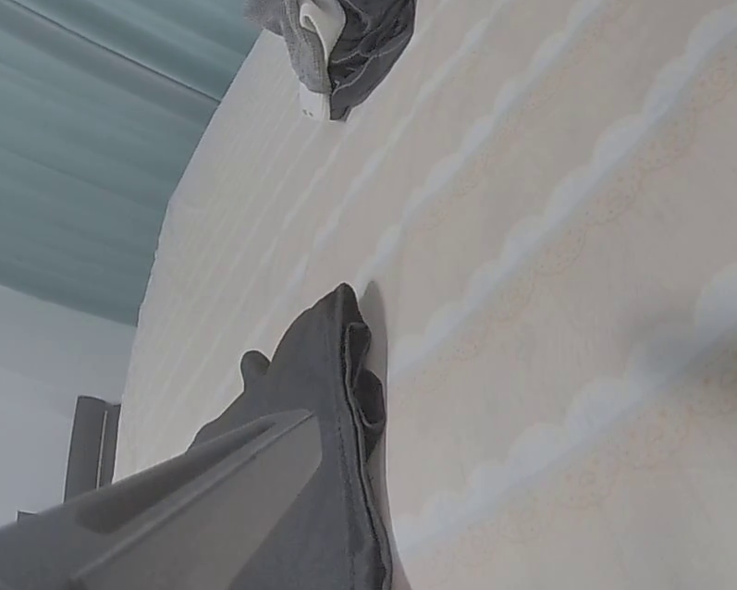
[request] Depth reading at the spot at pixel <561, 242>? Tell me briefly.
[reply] Roughly 0.171 metres from the viewpoint.
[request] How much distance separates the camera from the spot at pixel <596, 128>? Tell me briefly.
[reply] I'd estimate 0.166 metres.
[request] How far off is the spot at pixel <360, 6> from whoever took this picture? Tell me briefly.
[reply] Depth: 0.372 metres.
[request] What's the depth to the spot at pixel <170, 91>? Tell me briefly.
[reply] Roughly 1.755 metres.
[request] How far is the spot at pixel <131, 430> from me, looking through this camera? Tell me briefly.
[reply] About 1.119 metres.
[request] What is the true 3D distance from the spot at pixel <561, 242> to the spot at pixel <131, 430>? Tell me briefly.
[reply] That's roughly 1.181 metres.
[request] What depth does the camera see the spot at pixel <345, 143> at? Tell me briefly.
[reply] It's roughly 0.399 metres from the lens.
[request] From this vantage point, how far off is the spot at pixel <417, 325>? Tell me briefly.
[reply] The depth is 0.244 metres.
